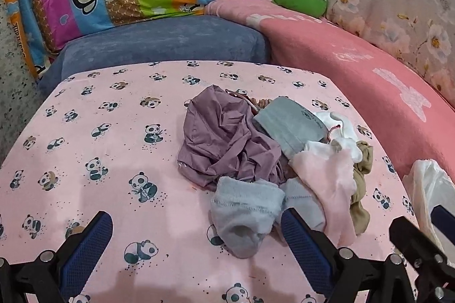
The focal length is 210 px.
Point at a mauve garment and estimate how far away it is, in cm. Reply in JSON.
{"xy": [223, 143], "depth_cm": 21.2}
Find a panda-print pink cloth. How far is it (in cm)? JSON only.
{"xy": [100, 146], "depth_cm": 25.7}
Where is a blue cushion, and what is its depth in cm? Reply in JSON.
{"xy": [187, 37], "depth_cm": 58.6}
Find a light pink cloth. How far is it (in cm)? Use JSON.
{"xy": [308, 42], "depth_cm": 49.2}
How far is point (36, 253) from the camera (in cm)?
15.4
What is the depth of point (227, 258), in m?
0.17
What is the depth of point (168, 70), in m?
0.39
